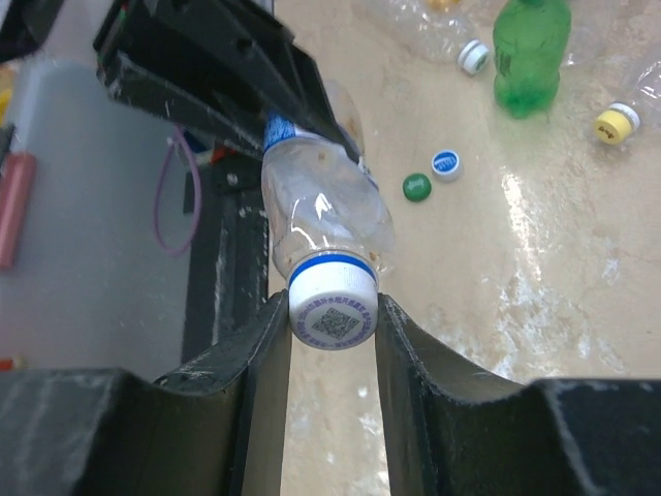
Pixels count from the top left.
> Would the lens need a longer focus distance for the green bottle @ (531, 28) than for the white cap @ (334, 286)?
yes
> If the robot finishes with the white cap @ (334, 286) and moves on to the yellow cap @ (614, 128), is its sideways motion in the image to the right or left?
right
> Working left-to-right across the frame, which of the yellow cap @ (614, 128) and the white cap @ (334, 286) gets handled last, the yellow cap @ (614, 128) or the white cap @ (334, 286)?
the yellow cap
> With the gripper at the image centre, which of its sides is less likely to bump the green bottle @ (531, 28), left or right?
left
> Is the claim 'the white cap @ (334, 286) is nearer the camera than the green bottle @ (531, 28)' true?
yes
